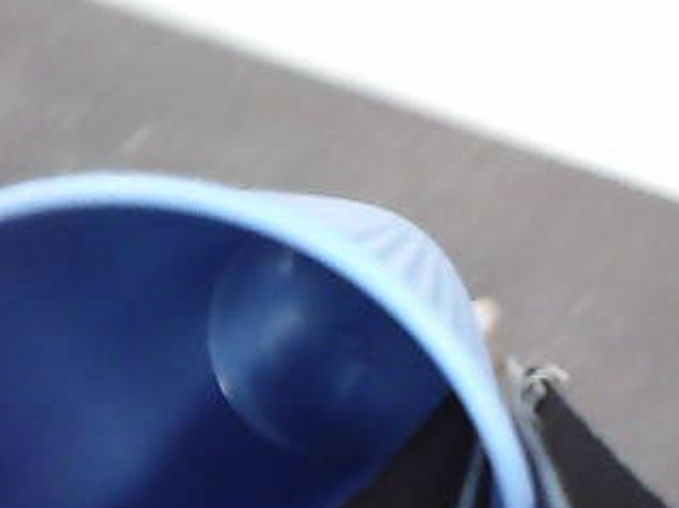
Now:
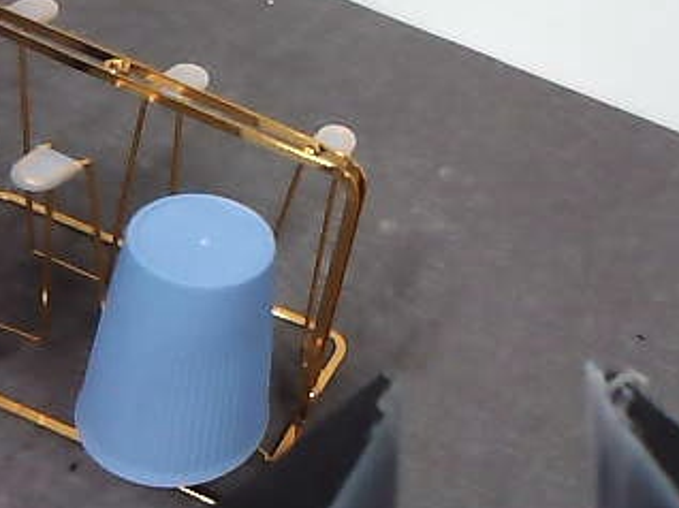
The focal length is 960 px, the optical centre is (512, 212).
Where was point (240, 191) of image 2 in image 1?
hidden
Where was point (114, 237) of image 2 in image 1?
hidden
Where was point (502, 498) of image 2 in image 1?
out of view
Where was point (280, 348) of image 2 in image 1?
hidden
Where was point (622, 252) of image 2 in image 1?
out of view
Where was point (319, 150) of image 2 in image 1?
hidden
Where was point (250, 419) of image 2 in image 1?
out of view
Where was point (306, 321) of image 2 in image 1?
hidden
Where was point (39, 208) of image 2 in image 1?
hidden
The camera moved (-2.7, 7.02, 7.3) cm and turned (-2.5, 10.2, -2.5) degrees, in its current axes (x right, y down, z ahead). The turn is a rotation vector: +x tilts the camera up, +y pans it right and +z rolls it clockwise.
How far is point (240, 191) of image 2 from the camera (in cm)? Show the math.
In image 1: hidden, so can't triangulate
Depth ≈ 62.2 cm
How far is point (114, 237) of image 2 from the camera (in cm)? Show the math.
In image 1: hidden, so can't triangulate
Depth ≈ 53.5 cm
